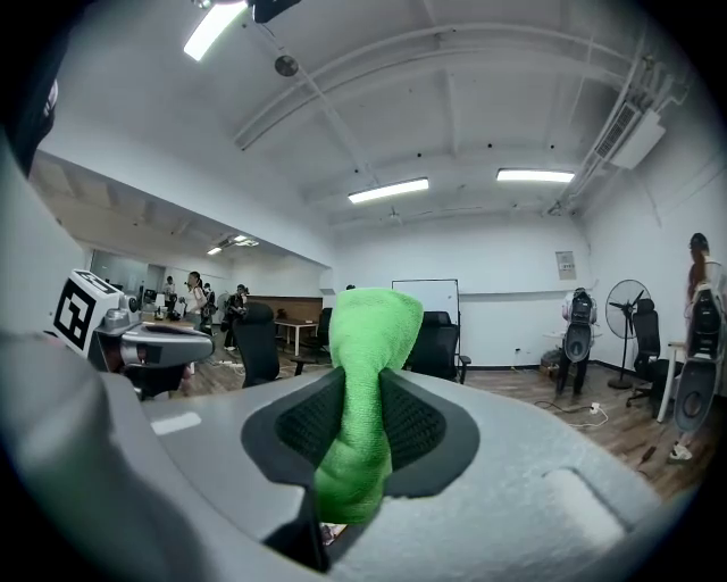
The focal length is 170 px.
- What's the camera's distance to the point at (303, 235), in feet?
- 10.4 feet.
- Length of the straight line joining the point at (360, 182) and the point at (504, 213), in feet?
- Straight line: 9.6 feet.
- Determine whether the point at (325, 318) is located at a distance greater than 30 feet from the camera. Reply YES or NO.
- NO.
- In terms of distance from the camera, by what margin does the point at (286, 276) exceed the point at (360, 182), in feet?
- My estimate is 6.5 feet.
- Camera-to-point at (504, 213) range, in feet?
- It's about 9.0 feet away.
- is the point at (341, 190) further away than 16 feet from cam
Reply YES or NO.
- NO.
